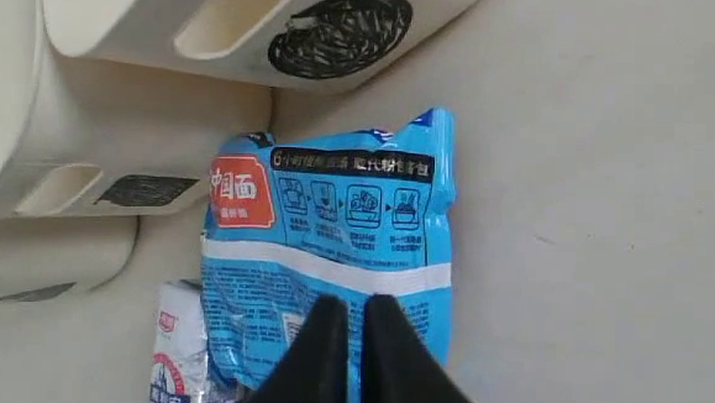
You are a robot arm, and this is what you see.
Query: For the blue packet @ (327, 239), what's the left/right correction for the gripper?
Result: 10 millimeters to the left, approximately.
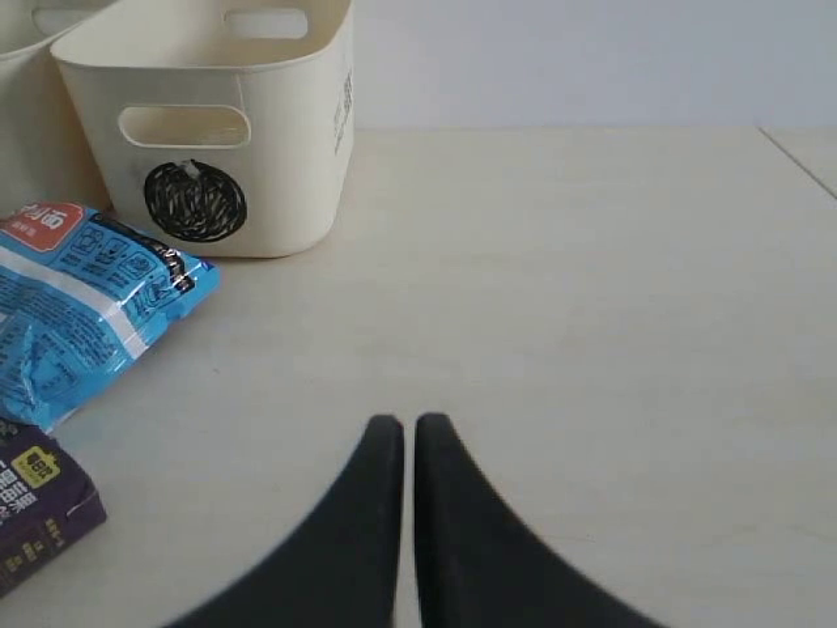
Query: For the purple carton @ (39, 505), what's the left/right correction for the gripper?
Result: 158 millimeters to the left, approximately.
